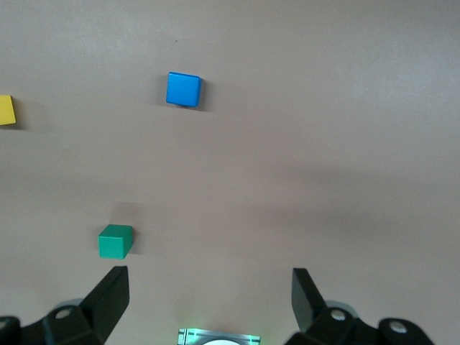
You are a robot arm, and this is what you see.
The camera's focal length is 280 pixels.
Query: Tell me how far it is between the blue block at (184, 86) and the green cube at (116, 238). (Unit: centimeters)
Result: 31.6cm.
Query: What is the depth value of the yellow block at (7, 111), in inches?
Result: 19.4in.
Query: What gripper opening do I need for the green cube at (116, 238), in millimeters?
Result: 65mm.
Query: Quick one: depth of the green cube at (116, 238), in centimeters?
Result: 53.5cm.
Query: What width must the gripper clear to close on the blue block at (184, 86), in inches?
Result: 2.1in.
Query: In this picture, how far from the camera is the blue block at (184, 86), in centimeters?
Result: 45.4cm.
